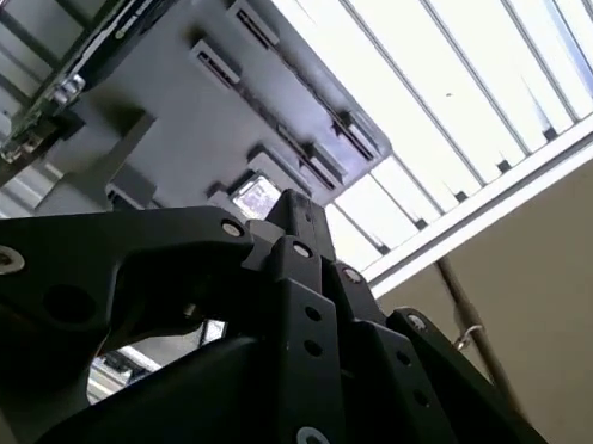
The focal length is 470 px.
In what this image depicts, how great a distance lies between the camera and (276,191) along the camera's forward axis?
1.213 ft

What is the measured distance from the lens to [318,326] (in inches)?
3.48

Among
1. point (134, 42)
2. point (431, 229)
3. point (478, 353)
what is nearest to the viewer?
point (134, 42)

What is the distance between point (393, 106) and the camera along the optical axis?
0.357m

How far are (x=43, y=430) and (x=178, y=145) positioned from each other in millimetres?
315

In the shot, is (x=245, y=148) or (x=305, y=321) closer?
(x=305, y=321)

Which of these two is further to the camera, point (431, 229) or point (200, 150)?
point (431, 229)

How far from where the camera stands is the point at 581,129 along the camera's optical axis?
1.216 feet

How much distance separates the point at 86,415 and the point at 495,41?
356mm

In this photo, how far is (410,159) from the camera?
379mm

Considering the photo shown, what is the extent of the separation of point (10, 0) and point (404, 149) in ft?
0.982

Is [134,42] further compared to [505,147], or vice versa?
[505,147]

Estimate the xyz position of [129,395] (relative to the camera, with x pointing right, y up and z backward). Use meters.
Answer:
(-0.024, -0.025, -0.065)

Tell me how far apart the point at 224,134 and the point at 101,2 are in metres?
0.120

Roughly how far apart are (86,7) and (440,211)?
12.22 inches

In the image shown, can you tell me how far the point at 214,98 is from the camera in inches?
13.45

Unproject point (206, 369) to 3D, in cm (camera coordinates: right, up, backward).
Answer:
(-1.5, -2.4, -7.5)

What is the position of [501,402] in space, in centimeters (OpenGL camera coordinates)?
(4.2, -3.7, -9.7)

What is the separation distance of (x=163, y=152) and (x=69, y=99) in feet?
0.299

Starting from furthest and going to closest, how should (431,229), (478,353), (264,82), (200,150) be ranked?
(478,353) → (431,229) → (200,150) → (264,82)

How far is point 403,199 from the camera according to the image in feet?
1.308

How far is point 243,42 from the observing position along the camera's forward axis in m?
0.323

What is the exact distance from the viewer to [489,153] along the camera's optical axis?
381 millimetres
